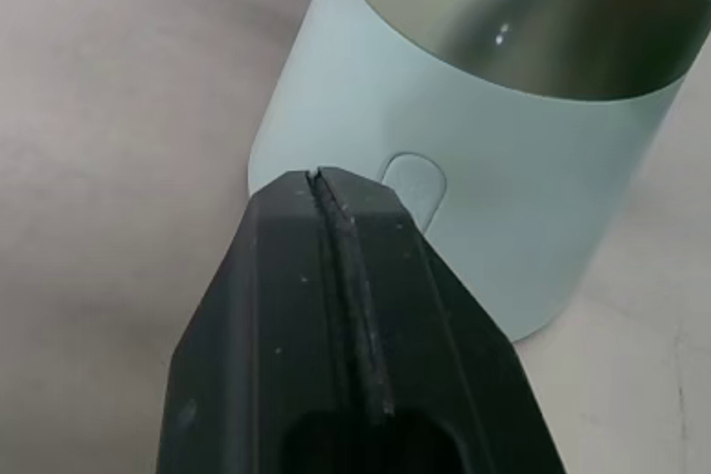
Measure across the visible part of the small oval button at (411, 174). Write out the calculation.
True span ≈ 1.2 cm
Edges: (395, 155), (437, 206)
Span in the image = sqrt((437 - 395)^2 + (206 - 155)^2) = 66 px
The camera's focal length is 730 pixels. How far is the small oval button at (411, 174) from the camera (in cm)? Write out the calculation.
Distance from the camera = focal length * true span / span in the image = 730 * 1.2 / 66 = 13.3 cm
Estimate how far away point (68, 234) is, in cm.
14.9
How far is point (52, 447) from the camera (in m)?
0.120
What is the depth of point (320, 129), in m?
0.139
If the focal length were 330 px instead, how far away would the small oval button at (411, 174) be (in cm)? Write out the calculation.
Distance from the camera = focal length * true span / span in the image = 330 * 1.2 / 66 = 6.0 cm
